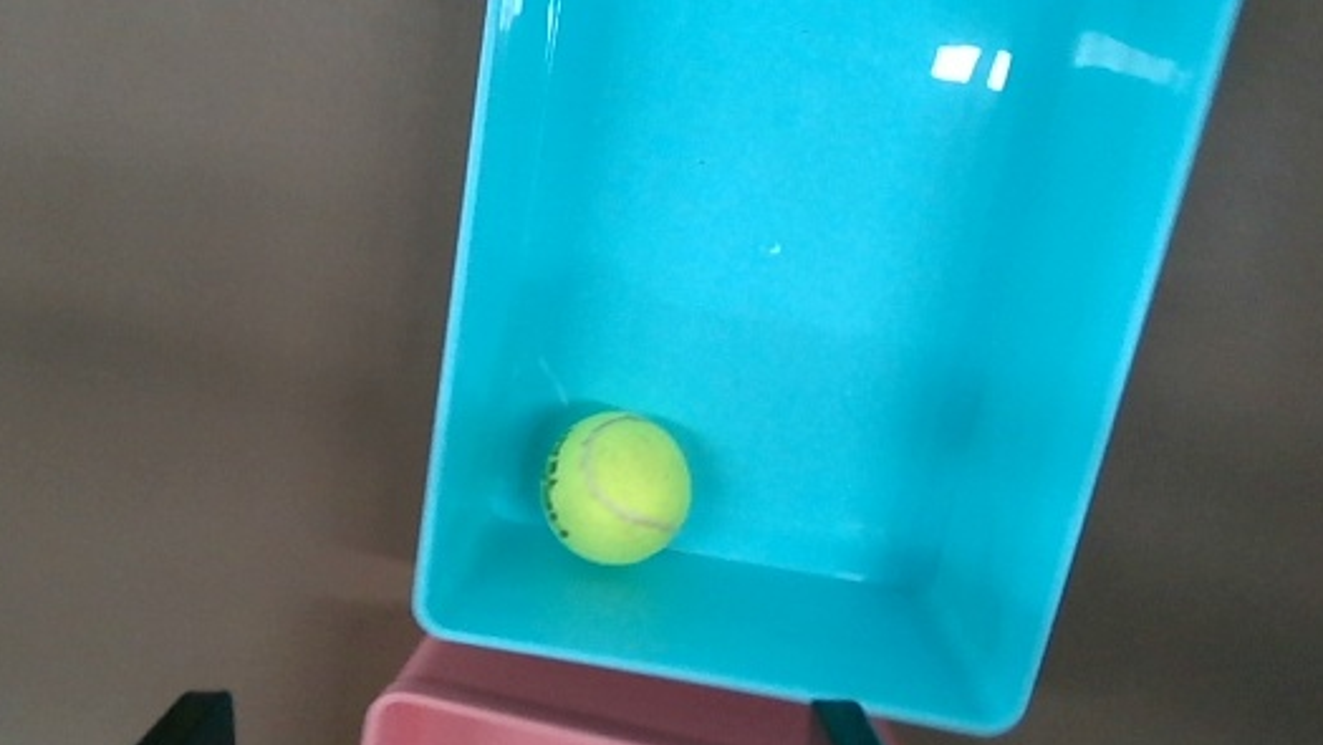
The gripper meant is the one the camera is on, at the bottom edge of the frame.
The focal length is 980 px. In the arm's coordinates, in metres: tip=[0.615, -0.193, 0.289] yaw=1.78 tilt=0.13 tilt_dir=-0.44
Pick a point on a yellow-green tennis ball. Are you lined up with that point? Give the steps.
Yellow-green tennis ball: at (614, 476)
Going straight down, the gripper lands at: (615, 353)
Offset right in the image ≈ 0.002 m
Offset up in the image ≈ -0.039 m
Image right, in the arm's axes = (cos(yaw), sin(yaw)) = (cos(1.78), sin(1.78)) = (-0.208, 0.978)
Image up, in the arm's axes = (-sin(yaw), cos(yaw)) = (-0.978, -0.208)
Move = offset right · image right + offset up · image up = 0.002 · (-0.208, 0.978) + (-0.039) · (-0.978, -0.208) = (0.038, 0.010) m
Goal = tip + move = (0.615, -0.193) + (0.038, 0.010) = (0.653, -0.183) m
Distance to move = √(0.038² + 0.010²) = 0.039 m
Lined up (within 0.02 m)? 0.039 ≥ 0.02, so no
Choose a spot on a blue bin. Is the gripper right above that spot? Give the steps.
Blue bin: at (854, 59)
Going straight down, the gripper lands at: (615, 353)
Offset right in the image ≈ 0.103 m
Offset up in the image ≈ 0.129 m
Image right, in the arm's axes = (cos(yaw), sin(yaw)) = (cos(1.78), sin(1.78)) = (-0.208, 0.978)
Image up, in the arm's axes = (-sin(yaw), cos(yaw)) = (-0.978, -0.208)
Move = offset right · image right + offset up · image up = 0.103 · (-0.208, 0.978) + 0.129 · (-0.978, -0.208) = (-0.148, 0.074) m
Goal = tip + move = (0.615, -0.193) + (-0.148, 0.074) = (0.467, -0.119) m
Distance to move = √((-0.148)² + 0.074²) = 0.165 m
Lined up (within 0.02 m)? 0.165 ≥ 0.02, so no
